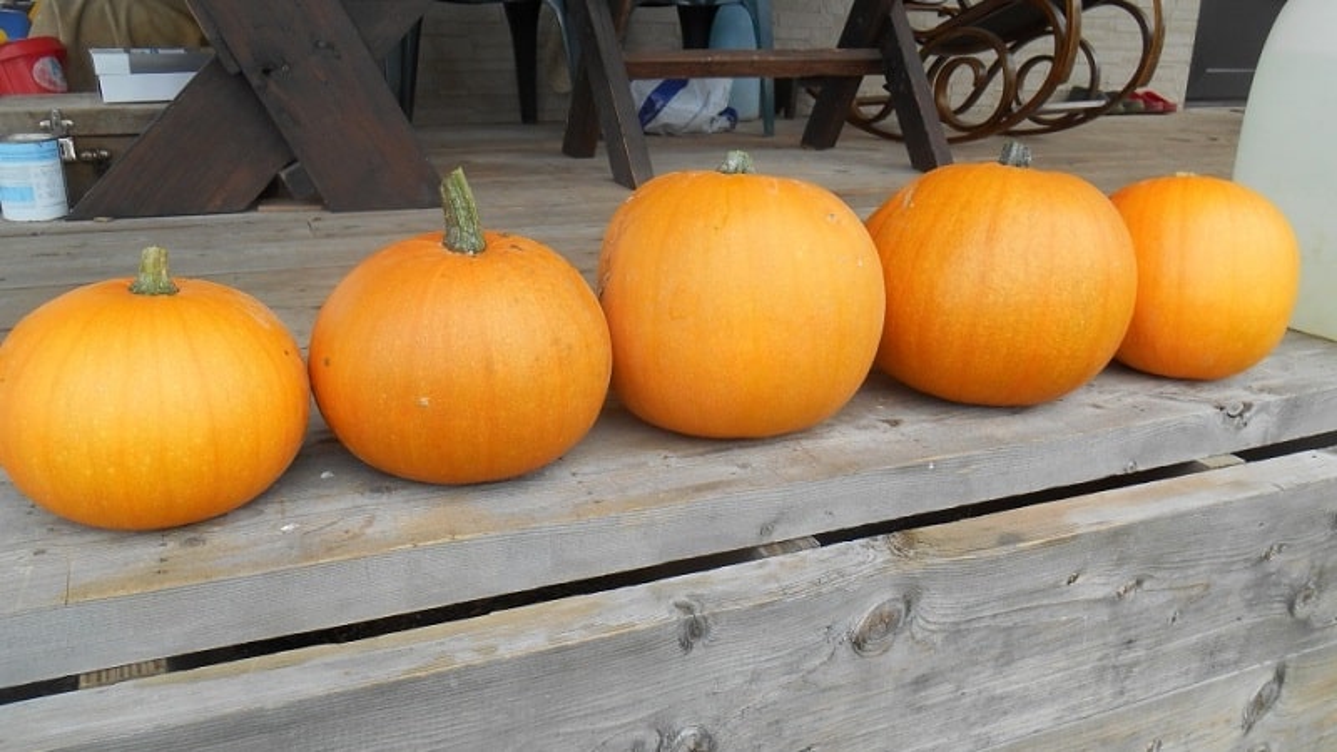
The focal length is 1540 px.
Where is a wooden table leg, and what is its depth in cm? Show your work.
Position in the image: (194, 156)
Endpoints: (71, 218), (268, 116)
Apparent size = sqrt((268 - 71)**2 + (218 - 116)**2) = 222 px
Actual size ~ 32.3 cm
Depth = focal length * actual size / apparent size = 1540 * 32.3 / 222 = 224.1 cm
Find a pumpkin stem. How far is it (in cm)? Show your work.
Position in the image: (462, 216)
Endpoints: (452, 171), (468, 254)
Apparent size = sqrt((468 - 452)**2 + (254 - 171)**2) = 85 px
Actual size ~ 7.6 cm
Depth = focal length * actual size / apparent size = 1540 * 7.6 / 85 = 137.7 cm
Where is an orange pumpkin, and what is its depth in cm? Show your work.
Position in the image: (462, 355)
Endpoints: (311, 368), (605, 341)
Apparent size = sqrt((605 - 311)**2 + (368 - 341)**2) = 295 px
Actual size ~ 26.1 cm
Depth = focal length * actual size / apparent size = 1540 * 26.1 / 295 = 136.3 cm
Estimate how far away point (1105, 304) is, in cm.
150.0
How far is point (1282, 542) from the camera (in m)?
1.572
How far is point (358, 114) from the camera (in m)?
2.254
